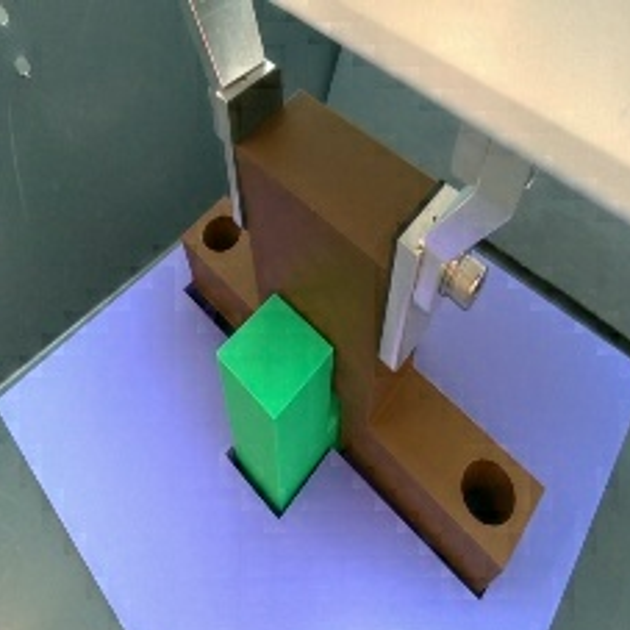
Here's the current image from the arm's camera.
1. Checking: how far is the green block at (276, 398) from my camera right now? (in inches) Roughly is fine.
6 in
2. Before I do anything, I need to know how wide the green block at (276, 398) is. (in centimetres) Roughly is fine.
4 cm
